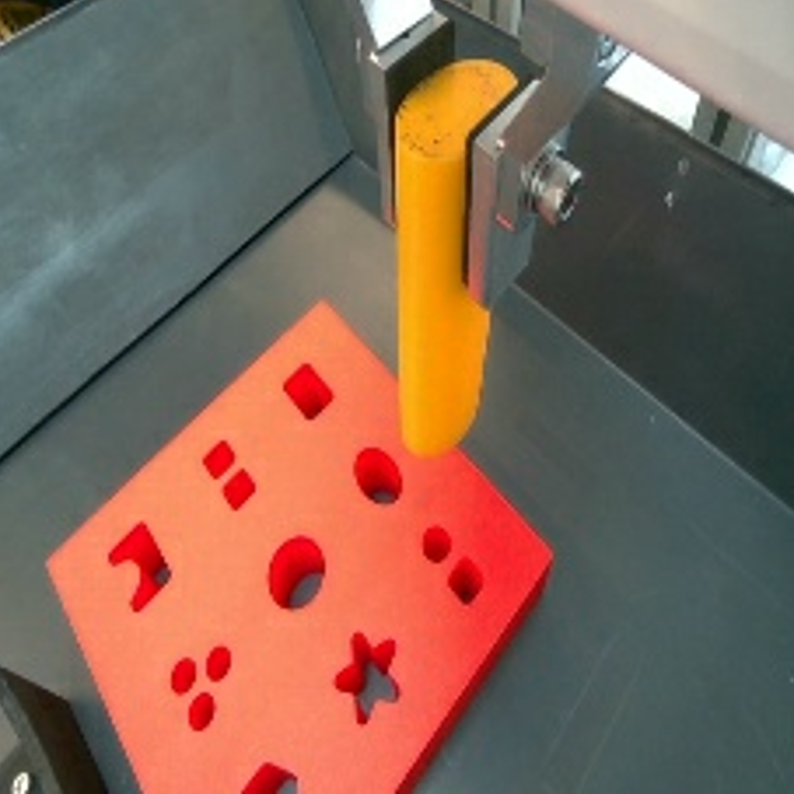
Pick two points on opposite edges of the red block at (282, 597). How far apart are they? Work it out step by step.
Real size ≈ 23.0 cm
Endpoints: (155, 460), (429, 754)
Apparent size = sqrt((429 - 155)^2 + (754 - 460)^2) = 402 px
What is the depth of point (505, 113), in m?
0.119
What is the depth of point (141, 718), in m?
0.299
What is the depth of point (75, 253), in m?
0.462
